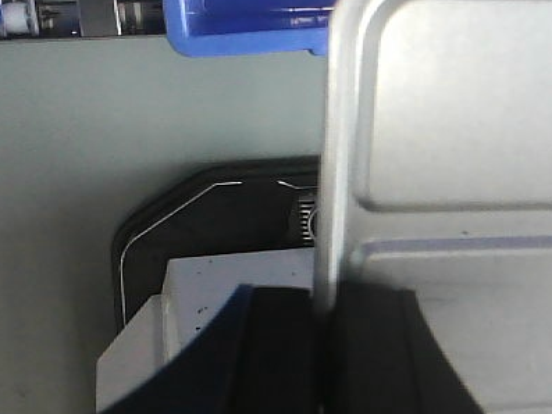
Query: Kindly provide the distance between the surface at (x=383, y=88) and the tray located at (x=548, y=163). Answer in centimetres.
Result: 3.3
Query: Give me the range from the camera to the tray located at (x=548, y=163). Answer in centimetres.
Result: 11.8
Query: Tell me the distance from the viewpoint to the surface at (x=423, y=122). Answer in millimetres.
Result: 114
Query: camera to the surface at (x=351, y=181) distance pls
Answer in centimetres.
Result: 11.5
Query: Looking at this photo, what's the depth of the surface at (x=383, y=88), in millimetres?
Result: 111
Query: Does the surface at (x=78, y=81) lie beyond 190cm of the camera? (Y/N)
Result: N
